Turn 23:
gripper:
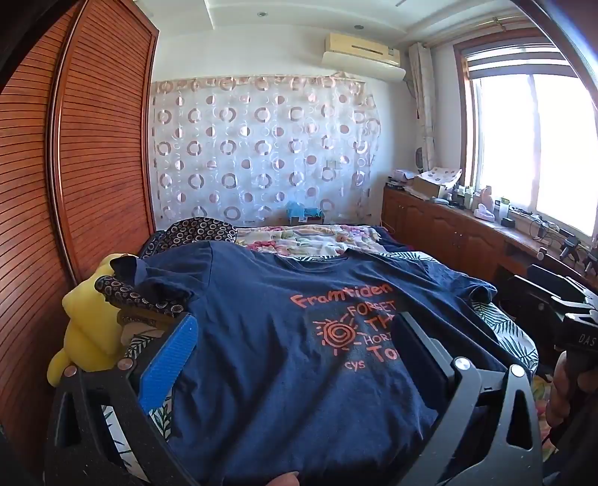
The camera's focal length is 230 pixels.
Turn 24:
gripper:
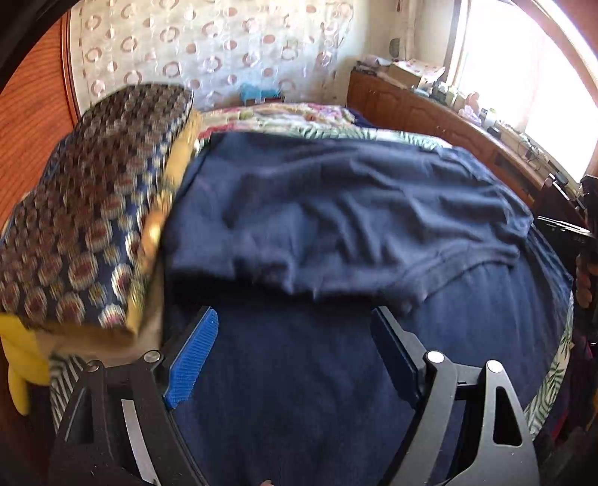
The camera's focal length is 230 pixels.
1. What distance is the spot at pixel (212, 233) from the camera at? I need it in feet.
0.5
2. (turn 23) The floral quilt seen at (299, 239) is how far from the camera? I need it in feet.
4.6
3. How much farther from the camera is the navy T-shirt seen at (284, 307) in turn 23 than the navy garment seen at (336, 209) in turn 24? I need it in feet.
0.6
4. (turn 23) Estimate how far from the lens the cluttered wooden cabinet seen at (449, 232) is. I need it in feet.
4.8
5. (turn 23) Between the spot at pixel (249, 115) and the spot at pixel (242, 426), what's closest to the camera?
spot at pixel (242, 426)
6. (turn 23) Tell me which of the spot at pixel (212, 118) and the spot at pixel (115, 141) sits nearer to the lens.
spot at pixel (115, 141)
